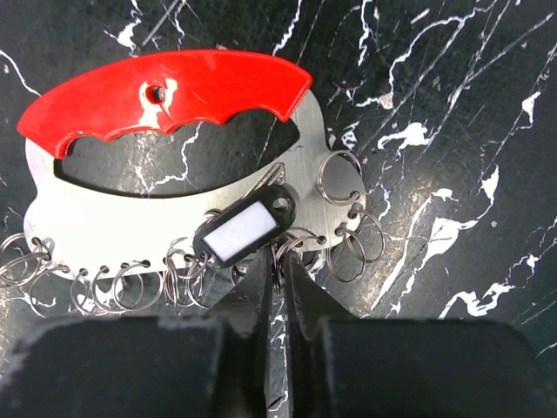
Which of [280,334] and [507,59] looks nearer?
[507,59]

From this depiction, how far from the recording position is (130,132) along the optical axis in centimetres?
13.9

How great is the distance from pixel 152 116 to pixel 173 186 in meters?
0.03

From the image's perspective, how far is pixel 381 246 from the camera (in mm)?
155

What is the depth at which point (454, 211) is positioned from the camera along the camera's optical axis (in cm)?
15.0

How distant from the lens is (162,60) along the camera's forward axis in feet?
0.41

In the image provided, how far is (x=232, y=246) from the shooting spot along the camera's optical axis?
0.480 ft

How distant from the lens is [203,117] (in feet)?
0.44

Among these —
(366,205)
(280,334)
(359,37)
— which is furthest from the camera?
(280,334)

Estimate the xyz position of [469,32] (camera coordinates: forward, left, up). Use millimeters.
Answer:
(127, -71, 68)

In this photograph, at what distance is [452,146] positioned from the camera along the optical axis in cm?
14.1

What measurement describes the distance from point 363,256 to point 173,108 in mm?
103

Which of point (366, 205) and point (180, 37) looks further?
point (366, 205)

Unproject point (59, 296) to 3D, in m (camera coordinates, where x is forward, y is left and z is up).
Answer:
(0.165, 0.109, -0.041)

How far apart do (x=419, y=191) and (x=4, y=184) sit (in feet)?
0.59

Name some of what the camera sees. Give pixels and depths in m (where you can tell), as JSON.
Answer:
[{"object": "red grip", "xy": [165, 87], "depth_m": 0.129}, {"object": "keyring", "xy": [174, 222]}, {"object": "white label", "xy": [245, 232], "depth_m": 0.144}]

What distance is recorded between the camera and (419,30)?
4.99 inches

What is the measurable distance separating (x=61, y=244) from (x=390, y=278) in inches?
5.98
